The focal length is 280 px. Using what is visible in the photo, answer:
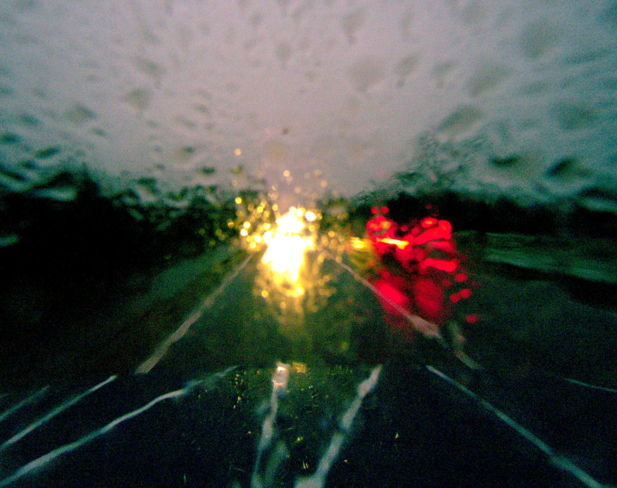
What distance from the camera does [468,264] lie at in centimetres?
728

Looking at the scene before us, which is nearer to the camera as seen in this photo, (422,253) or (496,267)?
(422,253)

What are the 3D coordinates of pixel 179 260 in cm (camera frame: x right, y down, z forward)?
(-643, 80, 1359)

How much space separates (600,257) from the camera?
1964cm

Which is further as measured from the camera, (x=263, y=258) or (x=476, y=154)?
(x=476, y=154)

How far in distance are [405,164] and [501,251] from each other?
1261cm

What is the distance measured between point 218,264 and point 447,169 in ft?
73.7

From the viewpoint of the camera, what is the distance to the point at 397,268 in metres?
8.25

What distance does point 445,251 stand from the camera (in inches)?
286

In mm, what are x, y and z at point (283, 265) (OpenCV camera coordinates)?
(-981, 766, 10498)

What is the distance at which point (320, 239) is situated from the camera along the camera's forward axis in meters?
23.3

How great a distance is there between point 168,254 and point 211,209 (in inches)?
433

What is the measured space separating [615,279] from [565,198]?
42.7m

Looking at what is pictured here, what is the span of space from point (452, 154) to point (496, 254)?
11.9 meters

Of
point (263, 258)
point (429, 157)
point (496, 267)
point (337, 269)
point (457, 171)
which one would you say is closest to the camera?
point (337, 269)

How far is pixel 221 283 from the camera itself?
8.01 meters

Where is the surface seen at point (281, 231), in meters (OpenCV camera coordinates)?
(-2.68, -1.18, 26.67)

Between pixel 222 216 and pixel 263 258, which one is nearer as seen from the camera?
pixel 263 258

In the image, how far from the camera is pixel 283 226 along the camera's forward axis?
95.9 feet

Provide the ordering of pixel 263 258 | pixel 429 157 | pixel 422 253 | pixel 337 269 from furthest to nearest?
pixel 429 157, pixel 263 258, pixel 337 269, pixel 422 253

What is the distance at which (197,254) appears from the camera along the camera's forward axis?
612 inches

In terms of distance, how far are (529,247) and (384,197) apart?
1629 cm

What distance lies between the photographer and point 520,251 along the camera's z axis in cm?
2269
